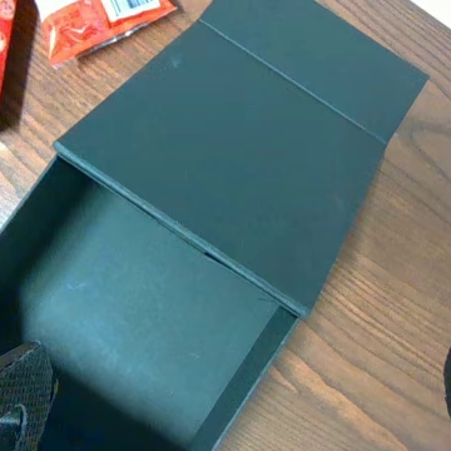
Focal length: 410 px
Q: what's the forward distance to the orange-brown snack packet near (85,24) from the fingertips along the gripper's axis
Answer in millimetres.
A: 290
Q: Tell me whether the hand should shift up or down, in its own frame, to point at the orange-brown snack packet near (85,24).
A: up
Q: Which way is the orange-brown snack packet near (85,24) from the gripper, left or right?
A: left
